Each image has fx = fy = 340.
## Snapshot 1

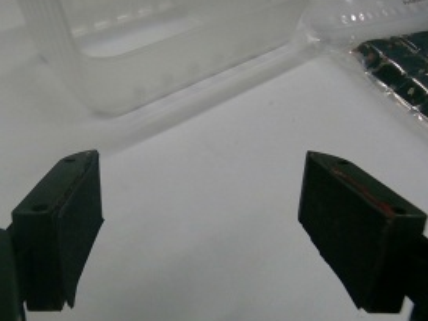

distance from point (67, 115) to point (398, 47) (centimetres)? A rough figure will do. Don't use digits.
Twenty-nine centimetres.
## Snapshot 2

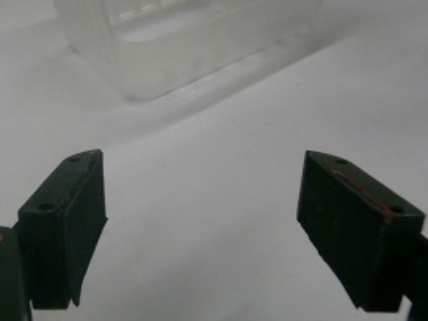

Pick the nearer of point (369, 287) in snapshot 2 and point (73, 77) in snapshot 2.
Point (369, 287) in snapshot 2.
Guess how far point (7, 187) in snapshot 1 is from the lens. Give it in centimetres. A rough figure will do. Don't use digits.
Nineteen centimetres.
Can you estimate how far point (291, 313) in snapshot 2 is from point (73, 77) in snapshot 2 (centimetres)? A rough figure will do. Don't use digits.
Twenty-three centimetres.
